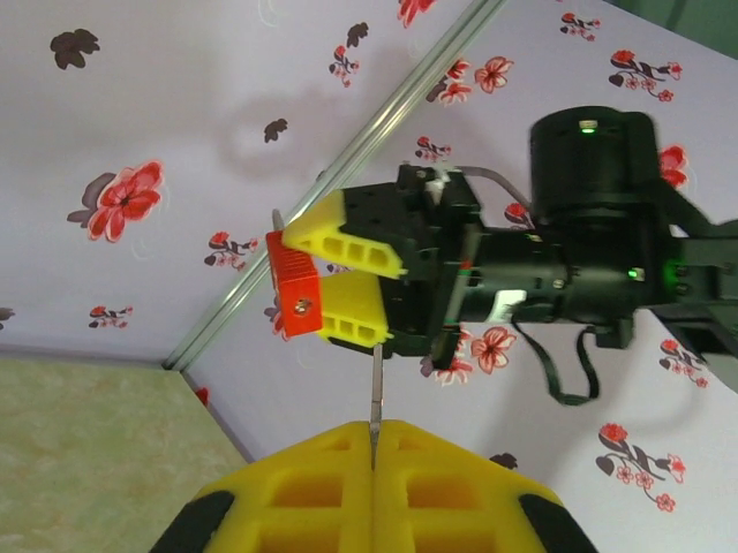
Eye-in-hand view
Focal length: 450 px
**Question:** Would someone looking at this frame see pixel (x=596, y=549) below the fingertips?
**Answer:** Yes.

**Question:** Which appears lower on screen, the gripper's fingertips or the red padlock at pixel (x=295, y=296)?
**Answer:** The gripper's fingertips are lower in the frame.

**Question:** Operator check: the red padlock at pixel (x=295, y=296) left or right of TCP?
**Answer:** The answer is left.

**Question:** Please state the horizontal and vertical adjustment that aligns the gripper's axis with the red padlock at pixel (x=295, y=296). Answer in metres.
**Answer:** It's 0.040 m to the left and 0.046 m down.

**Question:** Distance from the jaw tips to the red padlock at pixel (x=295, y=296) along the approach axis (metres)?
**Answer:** Roughly 0.121 m.

